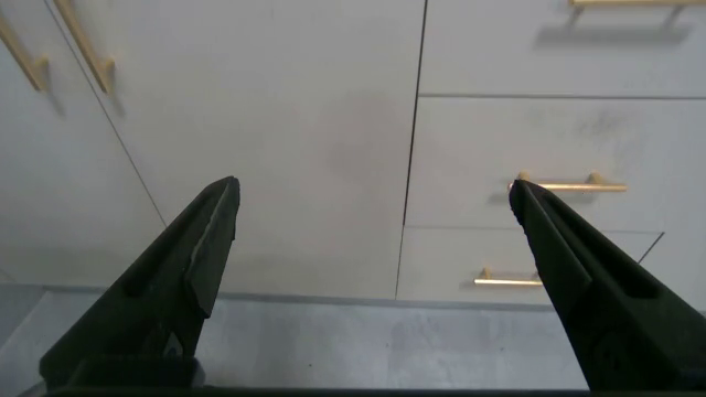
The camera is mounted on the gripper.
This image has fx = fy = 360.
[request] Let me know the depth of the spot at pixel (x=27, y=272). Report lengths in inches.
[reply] Roughly 28.2 inches.
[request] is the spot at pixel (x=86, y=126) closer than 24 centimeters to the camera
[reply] No
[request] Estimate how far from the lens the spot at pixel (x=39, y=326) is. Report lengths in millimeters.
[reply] 773 millimeters or so.
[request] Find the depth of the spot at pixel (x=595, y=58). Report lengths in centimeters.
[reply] About 35.9 centimeters from the camera.
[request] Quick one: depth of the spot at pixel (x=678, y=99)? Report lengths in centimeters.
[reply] The depth is 38.5 centimeters.
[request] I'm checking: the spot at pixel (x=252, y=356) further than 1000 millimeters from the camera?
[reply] No
